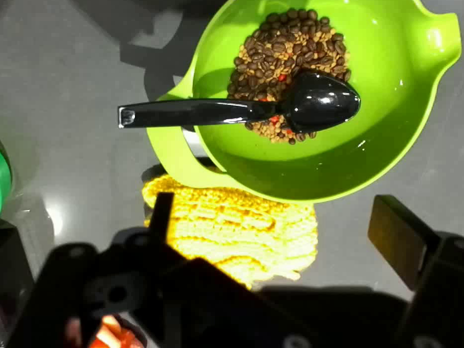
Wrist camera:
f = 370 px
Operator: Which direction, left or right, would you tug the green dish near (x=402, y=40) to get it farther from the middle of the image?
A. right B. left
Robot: A
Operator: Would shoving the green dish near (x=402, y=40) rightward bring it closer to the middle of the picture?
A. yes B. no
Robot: B
